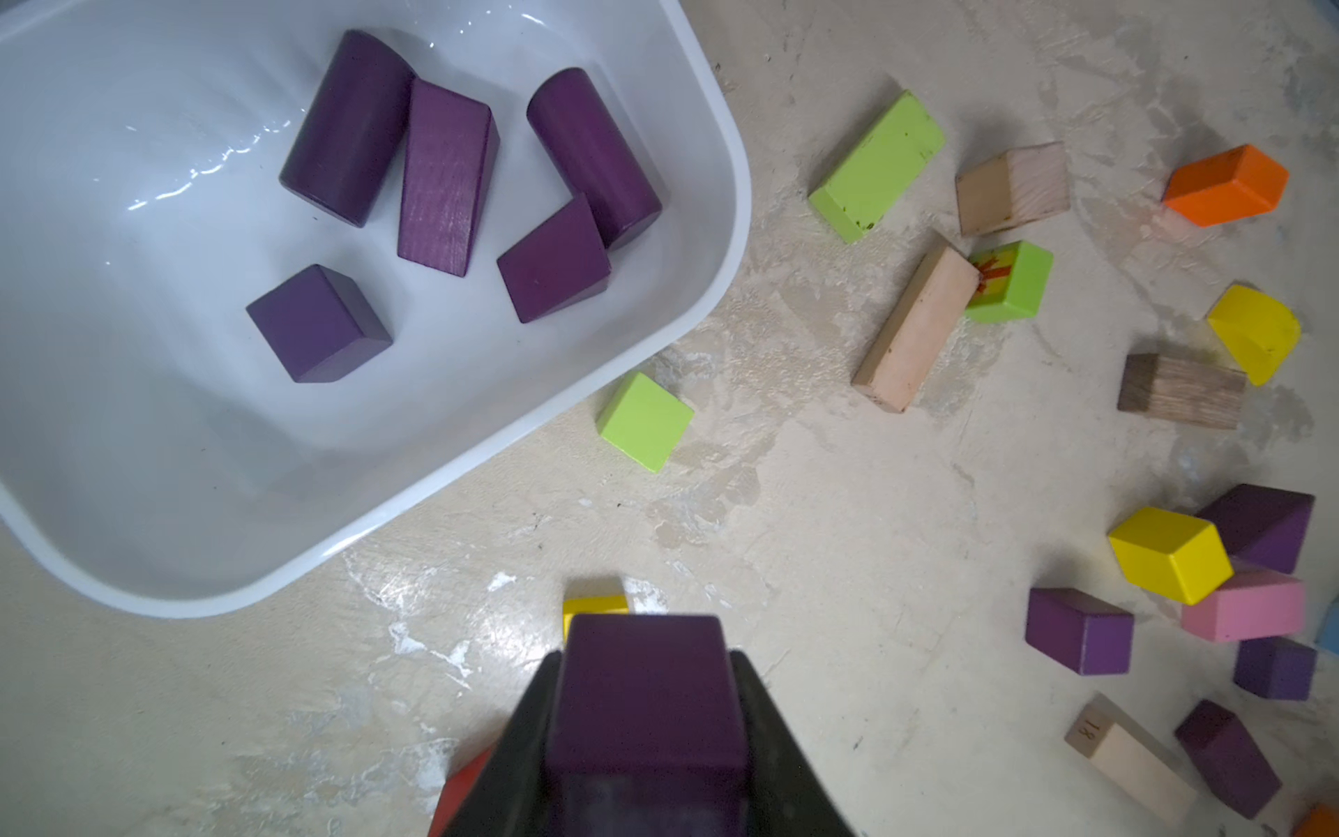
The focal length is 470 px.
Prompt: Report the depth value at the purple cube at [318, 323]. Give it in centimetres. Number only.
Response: 17.0

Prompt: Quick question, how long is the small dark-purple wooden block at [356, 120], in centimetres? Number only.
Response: 6.0

